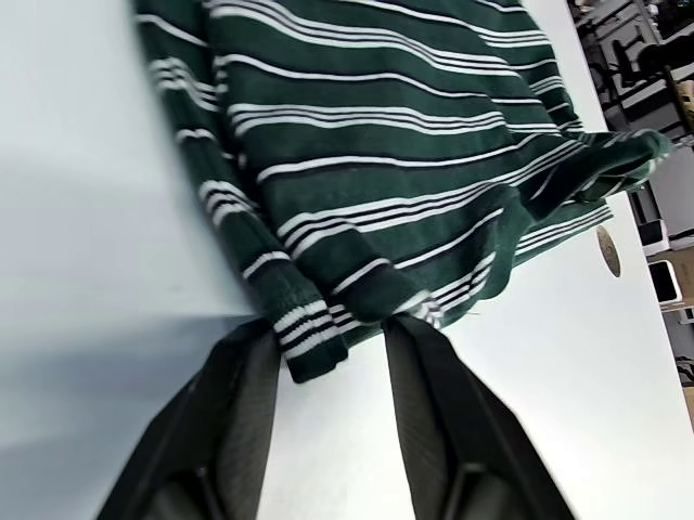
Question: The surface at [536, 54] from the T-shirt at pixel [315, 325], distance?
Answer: 0.313 m

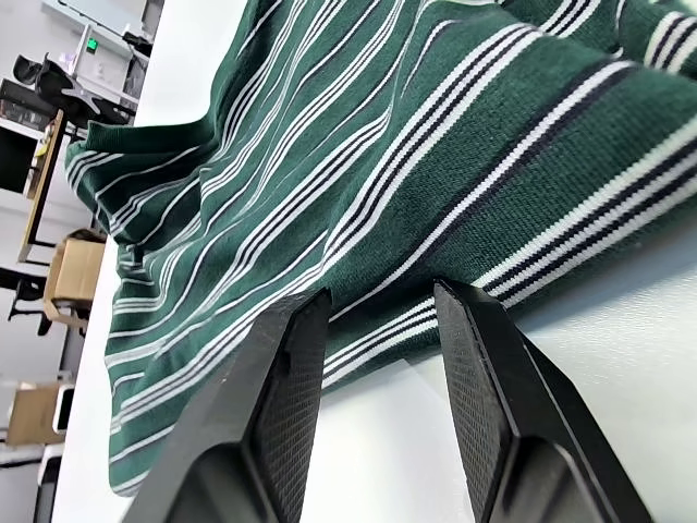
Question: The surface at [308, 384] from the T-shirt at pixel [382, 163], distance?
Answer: 0.064 m

